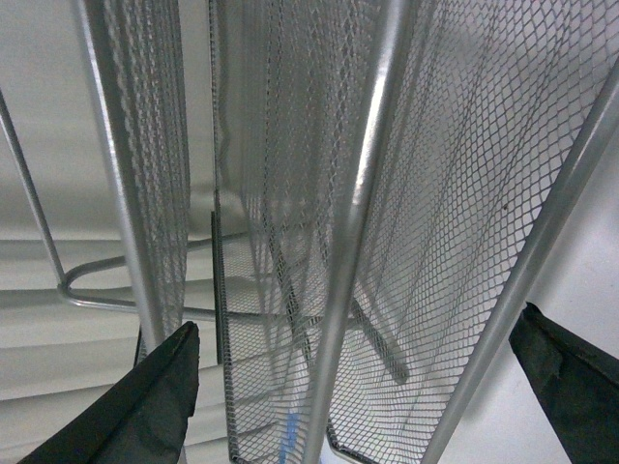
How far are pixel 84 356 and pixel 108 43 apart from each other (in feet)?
1.809

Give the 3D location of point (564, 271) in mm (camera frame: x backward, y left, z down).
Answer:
(-145, -97, 13)

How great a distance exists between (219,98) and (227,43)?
53 millimetres

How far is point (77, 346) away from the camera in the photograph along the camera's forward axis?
0.513m

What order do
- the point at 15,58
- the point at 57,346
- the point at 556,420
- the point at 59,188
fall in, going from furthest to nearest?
the point at 57,346
the point at 59,188
the point at 15,58
the point at 556,420

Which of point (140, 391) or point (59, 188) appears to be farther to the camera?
point (59, 188)

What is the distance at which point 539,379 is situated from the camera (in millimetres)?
92

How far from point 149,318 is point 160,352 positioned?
1.63 inches

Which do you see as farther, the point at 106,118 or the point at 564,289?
the point at 564,289

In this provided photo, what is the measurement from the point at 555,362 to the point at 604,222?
71 mm

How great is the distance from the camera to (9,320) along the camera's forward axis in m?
0.453

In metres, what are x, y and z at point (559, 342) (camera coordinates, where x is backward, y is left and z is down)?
(-0.084, -0.055, 0.023)

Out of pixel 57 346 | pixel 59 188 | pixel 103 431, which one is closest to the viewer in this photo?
pixel 103 431

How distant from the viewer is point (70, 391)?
1.792 feet

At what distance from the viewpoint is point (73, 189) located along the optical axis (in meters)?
0.414

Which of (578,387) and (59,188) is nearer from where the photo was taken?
(578,387)

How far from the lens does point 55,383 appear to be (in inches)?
20.79

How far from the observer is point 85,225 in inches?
16.68

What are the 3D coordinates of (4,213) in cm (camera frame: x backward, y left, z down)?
(-39.8, 31.9, -2.5)

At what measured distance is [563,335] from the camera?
3.36 inches

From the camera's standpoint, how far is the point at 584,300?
5.52 inches

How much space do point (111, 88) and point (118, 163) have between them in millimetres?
18
